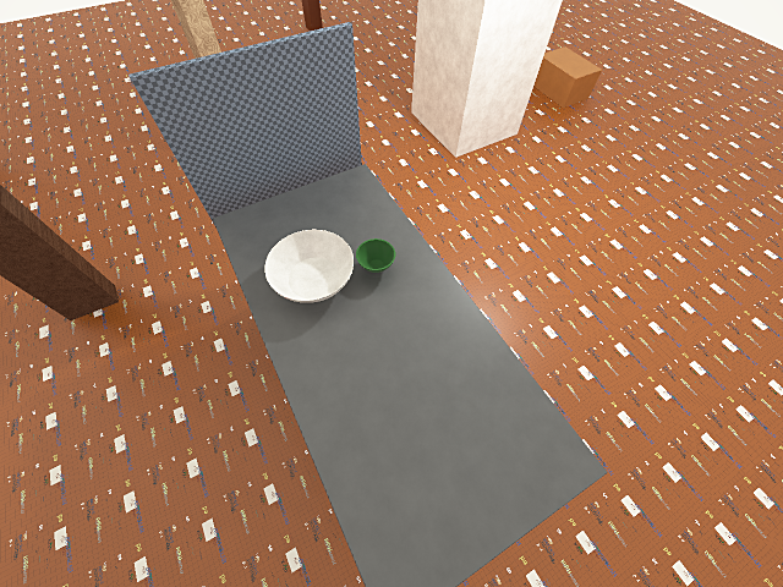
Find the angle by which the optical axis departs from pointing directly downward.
~32°

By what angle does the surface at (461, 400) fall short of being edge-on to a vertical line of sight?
~90°

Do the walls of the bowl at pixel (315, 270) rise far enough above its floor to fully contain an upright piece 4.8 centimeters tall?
yes

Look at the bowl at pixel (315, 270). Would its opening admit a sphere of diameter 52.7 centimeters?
no

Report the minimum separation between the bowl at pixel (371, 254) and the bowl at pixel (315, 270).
~1.1 centimeters

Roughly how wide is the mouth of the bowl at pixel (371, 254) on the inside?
~11.1 centimeters

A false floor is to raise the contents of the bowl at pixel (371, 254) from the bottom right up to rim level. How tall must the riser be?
~5.8 centimeters

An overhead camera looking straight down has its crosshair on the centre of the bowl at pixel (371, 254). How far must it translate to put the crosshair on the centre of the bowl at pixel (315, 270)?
~19.7 centimeters

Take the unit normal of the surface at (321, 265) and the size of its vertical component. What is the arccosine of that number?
~0°

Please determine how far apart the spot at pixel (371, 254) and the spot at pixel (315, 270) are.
~18.3 centimeters

